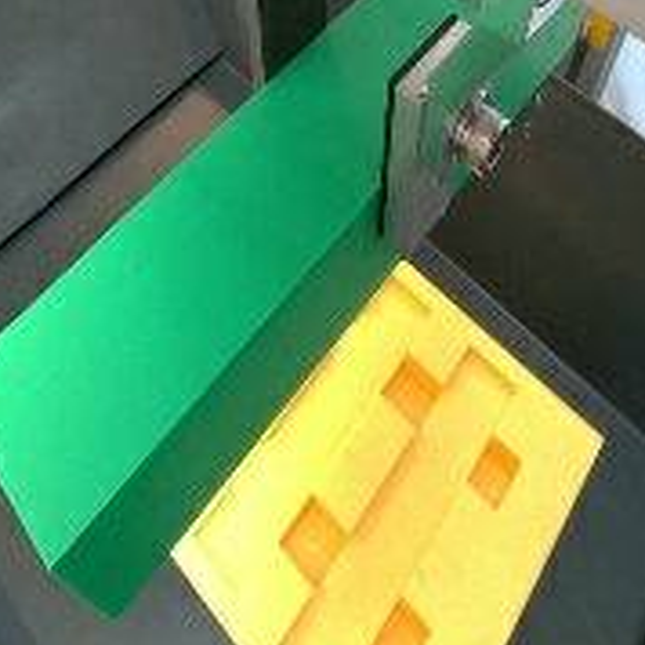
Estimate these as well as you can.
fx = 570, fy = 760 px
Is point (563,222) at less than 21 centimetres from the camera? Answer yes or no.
no
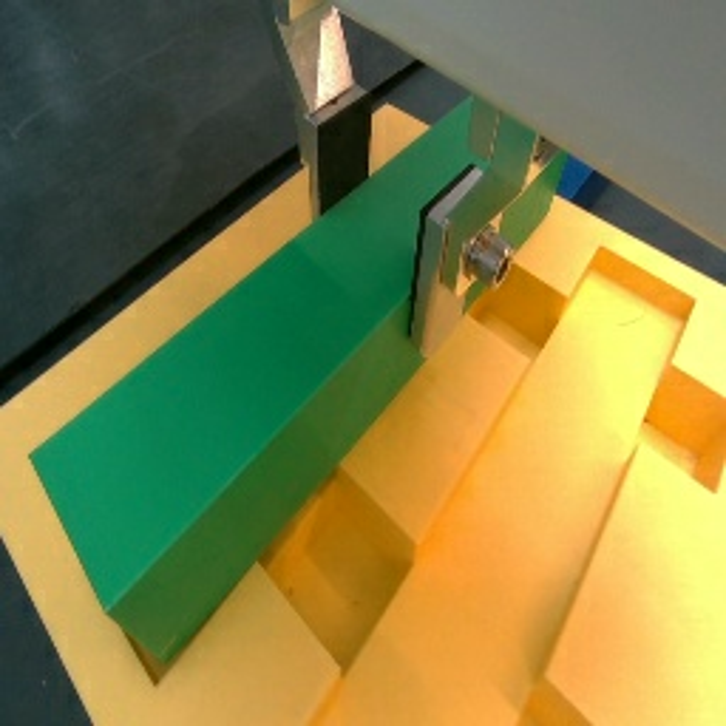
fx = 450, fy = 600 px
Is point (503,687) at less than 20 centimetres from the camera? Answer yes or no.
yes
